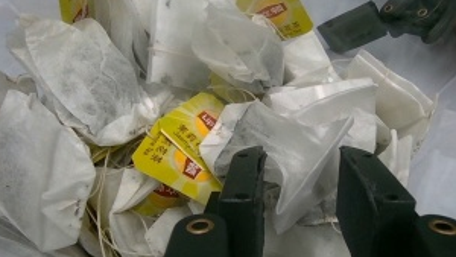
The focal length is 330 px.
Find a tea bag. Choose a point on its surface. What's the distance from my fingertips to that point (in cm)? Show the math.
Where the fingertips would meet: pixel (297, 177), depth ≈ 11.4 cm
Tea bag: pixel (41, 164), depth ≈ 10.5 cm
Ahead = object depth - fingertip depth = 10.5 - 11.4 = -0.9 cm
Right of the fingertips ≈ -8.3 cm
Down from the fingertips ≈ -0.4 cm
Straight-line distance = √(ahead² + right² + down²) = √((-0.9)² + (-8.3)² + (-0.4)²) = 8.4 cm
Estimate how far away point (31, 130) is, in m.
0.109
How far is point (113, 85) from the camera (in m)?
0.120
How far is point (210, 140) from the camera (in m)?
0.121
